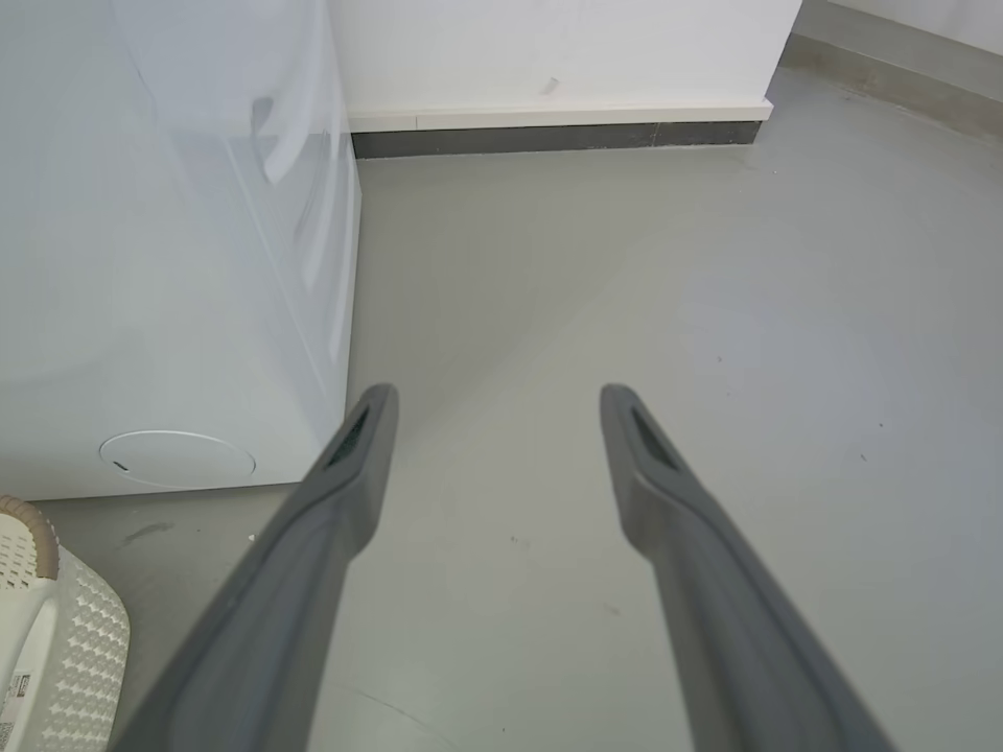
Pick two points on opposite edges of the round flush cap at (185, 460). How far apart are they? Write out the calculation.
Physical span ~ 11.3 cm
Opposite edges: (107, 460), (253, 460)
Span in the image = 253 - 107 = 146 px
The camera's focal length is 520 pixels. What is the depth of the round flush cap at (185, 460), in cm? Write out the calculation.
Depth = focal length * physical span / span in the image = 520 * 11.3 / 146 = 40.2 cm
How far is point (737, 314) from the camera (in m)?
0.661
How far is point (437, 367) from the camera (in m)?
0.605
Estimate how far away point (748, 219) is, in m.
0.776
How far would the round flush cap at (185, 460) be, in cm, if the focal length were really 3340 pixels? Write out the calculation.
Depth = focal length * physical span / span in the image = 3340 * 11.3 / 146 = 258.5 cm
